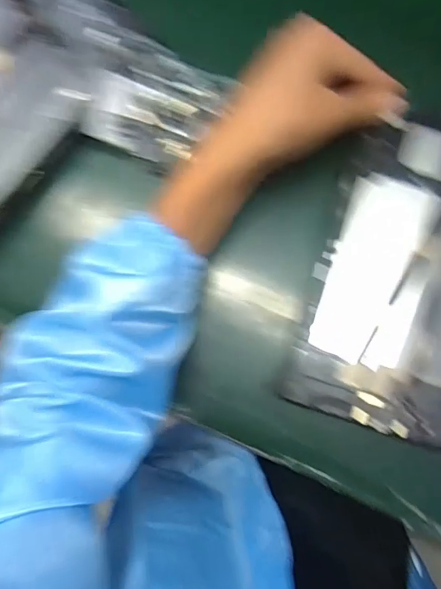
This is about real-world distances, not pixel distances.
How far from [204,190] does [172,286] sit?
67 mm

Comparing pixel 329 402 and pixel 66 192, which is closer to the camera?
pixel 329 402

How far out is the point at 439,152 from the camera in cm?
33.8

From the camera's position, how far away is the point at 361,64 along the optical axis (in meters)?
0.316

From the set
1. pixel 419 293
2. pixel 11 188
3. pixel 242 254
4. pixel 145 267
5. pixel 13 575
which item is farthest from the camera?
pixel 242 254

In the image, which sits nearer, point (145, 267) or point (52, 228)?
point (145, 267)

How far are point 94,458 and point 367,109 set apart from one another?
300 millimetres

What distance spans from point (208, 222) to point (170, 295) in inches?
2.21

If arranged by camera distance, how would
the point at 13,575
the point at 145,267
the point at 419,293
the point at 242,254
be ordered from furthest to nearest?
1. the point at 242,254
2. the point at 419,293
3. the point at 145,267
4. the point at 13,575

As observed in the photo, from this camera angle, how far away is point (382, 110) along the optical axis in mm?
334

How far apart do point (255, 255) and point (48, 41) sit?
0.230 metres

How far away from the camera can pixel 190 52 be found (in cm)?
68.8

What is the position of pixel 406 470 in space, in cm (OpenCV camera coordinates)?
(22.6, 21.6, 50.5)

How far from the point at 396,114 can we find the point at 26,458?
13.46 inches

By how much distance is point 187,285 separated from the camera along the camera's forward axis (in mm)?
317

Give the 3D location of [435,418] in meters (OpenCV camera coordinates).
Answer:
(0.160, 0.093, 0.310)

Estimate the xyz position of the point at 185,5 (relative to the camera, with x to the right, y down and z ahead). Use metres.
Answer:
(-0.043, -0.381, 0.666)

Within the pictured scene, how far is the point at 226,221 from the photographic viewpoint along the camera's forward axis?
1.056ft

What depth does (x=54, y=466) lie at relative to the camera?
0.263 metres

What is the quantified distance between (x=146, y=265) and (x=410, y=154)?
0.705 feet

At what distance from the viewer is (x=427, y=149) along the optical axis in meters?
0.339

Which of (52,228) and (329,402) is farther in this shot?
(52,228)

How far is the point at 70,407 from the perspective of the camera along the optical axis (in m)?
0.292
